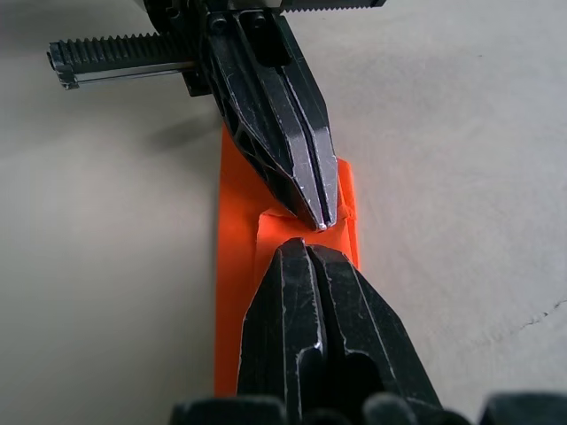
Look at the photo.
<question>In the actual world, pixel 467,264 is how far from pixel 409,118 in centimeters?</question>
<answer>My estimate is 7.0cm.</answer>
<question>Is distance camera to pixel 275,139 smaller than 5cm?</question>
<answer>No</answer>
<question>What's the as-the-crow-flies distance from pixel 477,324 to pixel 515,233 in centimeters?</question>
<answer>Around 3.7cm.</answer>
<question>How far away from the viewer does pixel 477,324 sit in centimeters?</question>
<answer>Maybe 10.1cm.</answer>
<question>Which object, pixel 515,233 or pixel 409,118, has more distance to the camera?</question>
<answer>Pixel 409,118, it's more distant.</answer>
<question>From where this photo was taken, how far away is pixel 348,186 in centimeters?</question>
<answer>I'd say 13.0cm.</answer>
